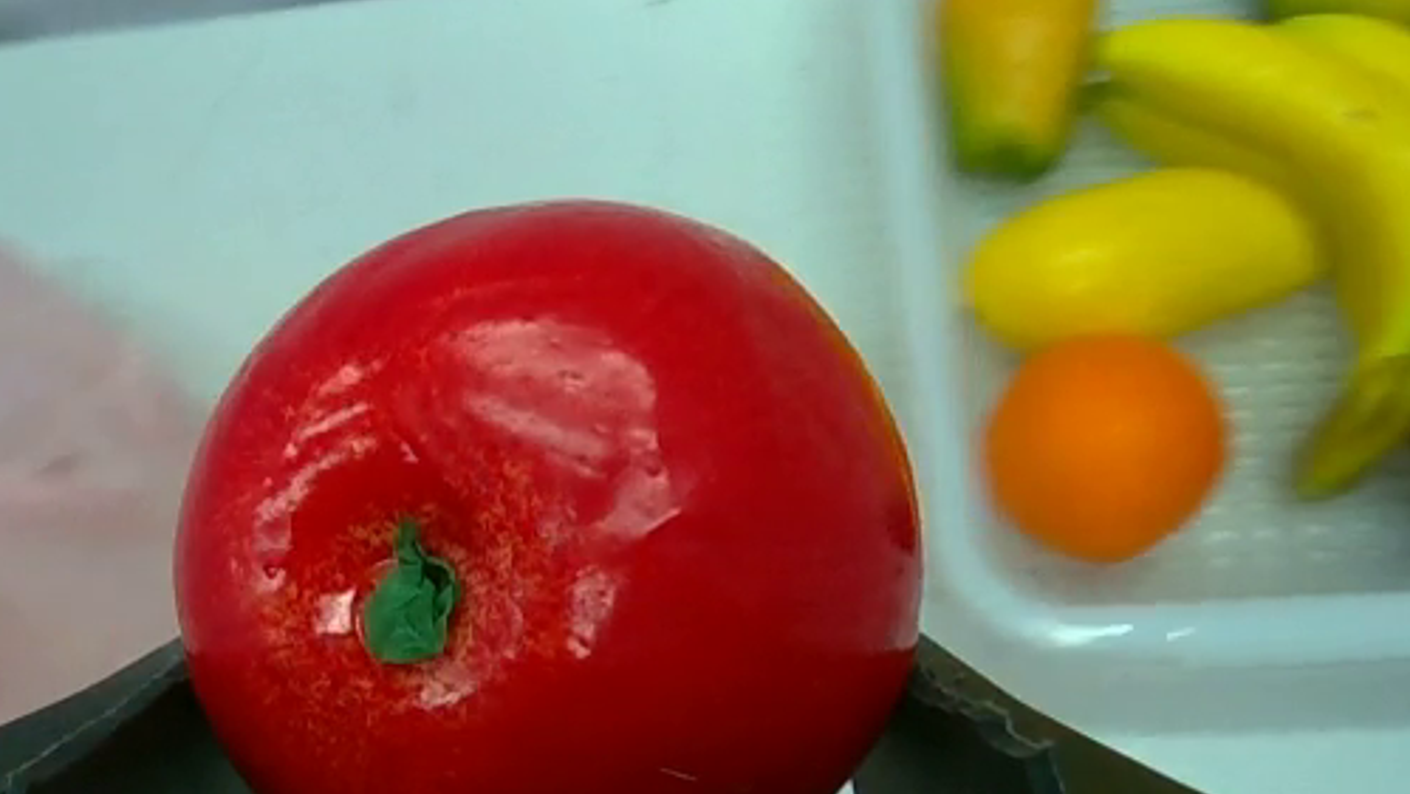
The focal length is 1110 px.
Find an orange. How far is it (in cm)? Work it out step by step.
Location: (1106, 445)
Edge pixels: (1034, 542), (1173, 350)
Apparent span = sqrt((1173 - 1034)^2 + (542 - 350)^2) = 237 px
Actual span: about 7.8 cm
Depth = focal length * actual span / apparent span = 1110 * 7.8 / 237 = 36.5 cm
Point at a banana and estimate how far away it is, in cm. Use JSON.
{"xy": [1335, 122], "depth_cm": 36.3}
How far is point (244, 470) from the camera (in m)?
0.10
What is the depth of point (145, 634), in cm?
40.0
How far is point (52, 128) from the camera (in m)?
0.56
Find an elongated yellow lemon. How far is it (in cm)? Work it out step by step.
Location: (1142, 255)
Edge pixels: (967, 305), (1303, 217)
Apparent span = sqrt((1303 - 967)^2 + (305 - 217)^2) = 347 px
Actual span: about 11.8 cm
Depth = focal length * actual span / apparent span = 1110 * 11.8 / 347 = 37.7 cm
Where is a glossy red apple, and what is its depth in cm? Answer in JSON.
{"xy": [549, 552], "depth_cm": 9.1}
